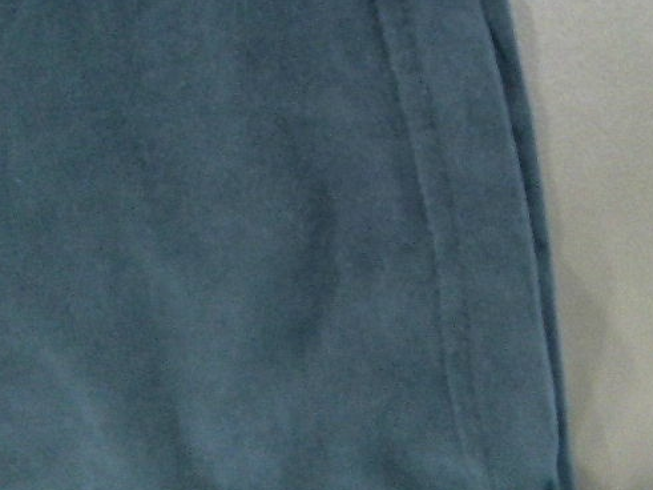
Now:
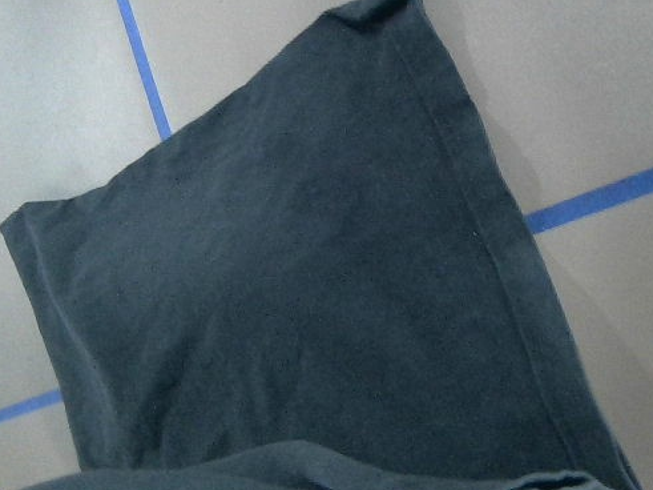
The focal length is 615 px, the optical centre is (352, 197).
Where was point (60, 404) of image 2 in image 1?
out of view
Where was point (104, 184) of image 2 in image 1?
out of view
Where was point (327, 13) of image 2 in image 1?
out of view
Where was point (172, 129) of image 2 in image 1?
out of view
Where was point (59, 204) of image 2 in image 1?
out of view
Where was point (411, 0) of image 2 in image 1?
out of view
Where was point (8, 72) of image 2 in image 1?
out of view
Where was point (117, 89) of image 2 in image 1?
out of view
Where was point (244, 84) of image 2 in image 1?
out of view
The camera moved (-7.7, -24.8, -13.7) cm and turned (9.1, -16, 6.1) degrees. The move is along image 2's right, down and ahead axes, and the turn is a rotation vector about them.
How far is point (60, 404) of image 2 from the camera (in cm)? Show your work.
Match in image 1: out of view, so can't triangulate
Depth by eye ≈ 45.3 cm
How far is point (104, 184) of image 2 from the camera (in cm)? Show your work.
Match in image 1: out of view, so can't triangulate
Depth by eye ≈ 41.9 cm
